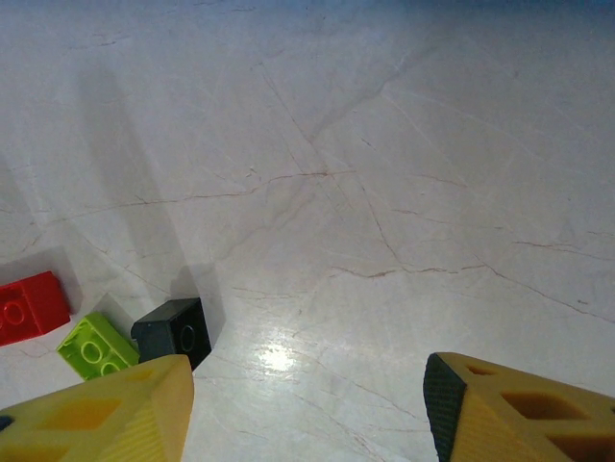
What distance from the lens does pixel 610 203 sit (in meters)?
0.152

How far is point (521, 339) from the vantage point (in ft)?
0.555

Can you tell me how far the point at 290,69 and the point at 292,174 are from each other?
0.154ft

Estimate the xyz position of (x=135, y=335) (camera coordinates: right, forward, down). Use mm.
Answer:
(-79, 177, 48)

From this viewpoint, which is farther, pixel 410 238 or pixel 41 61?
pixel 41 61

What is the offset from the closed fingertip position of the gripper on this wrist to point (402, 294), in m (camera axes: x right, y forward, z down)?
(0.045, 0.084, -0.006)

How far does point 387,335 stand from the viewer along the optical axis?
0.182 m

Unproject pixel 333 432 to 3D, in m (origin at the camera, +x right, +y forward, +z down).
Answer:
(0.016, 0.198, 0.106)

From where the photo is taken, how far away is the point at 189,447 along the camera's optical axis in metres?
0.220

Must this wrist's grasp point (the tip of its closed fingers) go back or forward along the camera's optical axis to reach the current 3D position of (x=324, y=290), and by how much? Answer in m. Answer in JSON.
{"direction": "forward", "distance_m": 0.092}

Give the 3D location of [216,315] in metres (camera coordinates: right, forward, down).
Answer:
(-0.046, 0.200, 0.044)

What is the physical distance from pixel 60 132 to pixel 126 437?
7.61 inches

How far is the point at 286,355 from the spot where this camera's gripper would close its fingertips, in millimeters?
107

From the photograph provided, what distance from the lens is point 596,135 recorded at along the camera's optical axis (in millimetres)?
149

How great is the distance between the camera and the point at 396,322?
0.180 meters

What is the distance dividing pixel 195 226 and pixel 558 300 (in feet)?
0.566

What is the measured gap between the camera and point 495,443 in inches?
2.42

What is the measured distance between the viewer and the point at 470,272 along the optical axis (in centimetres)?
16.9

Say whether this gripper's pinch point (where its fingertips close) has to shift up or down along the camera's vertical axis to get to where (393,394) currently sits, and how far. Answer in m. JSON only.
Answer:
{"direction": "down", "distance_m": 0.045}

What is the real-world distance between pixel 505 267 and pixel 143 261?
180 millimetres

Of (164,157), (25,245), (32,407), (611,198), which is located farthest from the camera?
(25,245)

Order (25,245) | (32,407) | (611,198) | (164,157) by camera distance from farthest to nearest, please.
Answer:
(25,245)
(164,157)
(611,198)
(32,407)

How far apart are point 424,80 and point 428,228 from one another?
0.208ft

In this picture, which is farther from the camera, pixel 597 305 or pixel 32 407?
pixel 597 305

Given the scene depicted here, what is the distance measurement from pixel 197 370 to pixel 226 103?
143 mm

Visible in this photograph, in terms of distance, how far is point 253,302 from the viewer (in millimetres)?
194

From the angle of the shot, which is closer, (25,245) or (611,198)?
(611,198)
